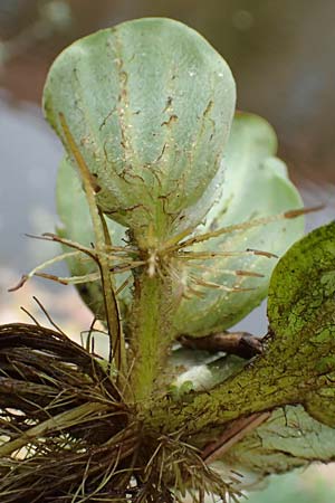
Give your best guess for how wide the light green leaf at (146, 121) is.
My estimate is 2.2 centimeters.
Give an estimate of the distance between the thick green stem at (150, 333) and the light green leaf at (146, 121).
Close to 2.8 centimeters.
need width of the thick green stem at (150, 333)
I'd estimate 0.5 centimeters.
Depth estimate for the light green leaf at (146, 121), please.
I'd estimate 16.8 centimeters.
